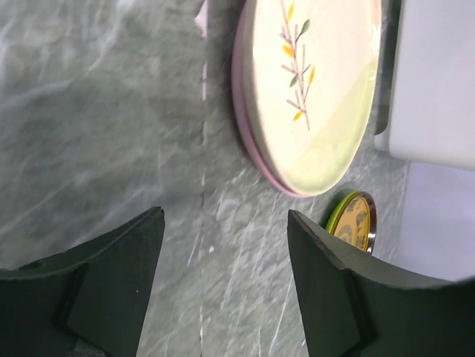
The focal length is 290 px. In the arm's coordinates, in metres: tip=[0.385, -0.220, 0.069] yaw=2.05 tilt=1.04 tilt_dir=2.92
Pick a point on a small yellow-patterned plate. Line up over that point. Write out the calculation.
Small yellow-patterned plate: at (352, 223)
Spot straight below the gripper: (164, 198)
Offset right in the picture ≈ 0.294 m
Offset up in the picture ≈ -0.080 m
Picture right, in the arm's axes = (cos(yaw), sin(yaw)) = (cos(2.05), sin(2.05)) = (-0.461, 0.887)
Picture up, in the arm's axes = (-sin(yaw), cos(yaw)) = (-0.887, -0.461)
Move = offset right · picture right + offset up · picture up = 0.294 · (-0.461, 0.887) + (-0.080) · (-0.887, -0.461) = (-0.065, 0.298) m
New position = tip + move = (0.385, -0.220) + (-0.065, 0.298) = (0.320, 0.078) m
Distance to move = √((-0.065)² + 0.298²) = 0.305 m
Lined up before moving (within 0.02 m)? 0.305 ≥ 0.02, so no
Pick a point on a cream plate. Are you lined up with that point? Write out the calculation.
Cream plate: at (310, 52)
Spot straight below the gripper: (164, 198)
Offset right in the picture ≈ 0.093 m
Offset up in the picture ≈ 0.099 m
Picture right, in the arm's axes = (cos(yaw), sin(yaw)) = (cos(2.05), sin(2.05)) = (-0.461, 0.887)
Picture up, in the arm's axes = (-sin(yaw), cos(yaw)) = (-0.887, -0.461)
Move = offset right · picture right + offset up · picture up = 0.093 · (-0.461, 0.887) + 0.099 · (-0.887, -0.461) = (-0.131, 0.037) m
New position = tip + move = (0.385, -0.220) + (-0.131, 0.037) = (0.254, -0.183) m
Distance to move = √((-0.131)² + 0.037²) = 0.136 m
Lined up (within 0.02 m)? 0.136 ≥ 0.02, so no
